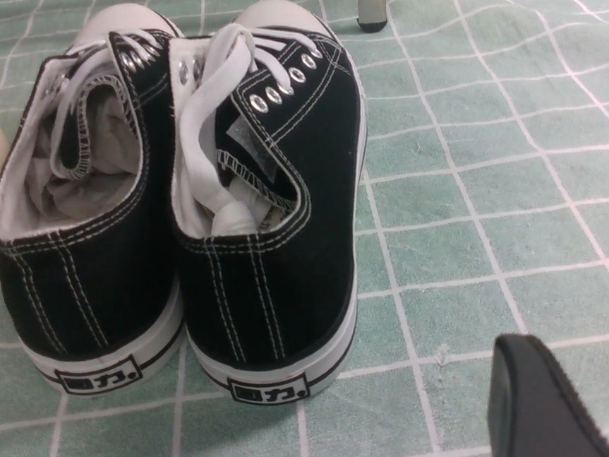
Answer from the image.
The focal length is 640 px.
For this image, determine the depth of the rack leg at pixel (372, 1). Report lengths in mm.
469
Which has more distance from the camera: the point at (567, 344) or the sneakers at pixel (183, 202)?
point at (567, 344)
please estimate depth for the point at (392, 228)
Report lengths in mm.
319
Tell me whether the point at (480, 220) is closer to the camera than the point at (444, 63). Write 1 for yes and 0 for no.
1
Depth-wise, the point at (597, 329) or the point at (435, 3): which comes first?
point at (597, 329)
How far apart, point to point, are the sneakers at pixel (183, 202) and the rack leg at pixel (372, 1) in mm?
305
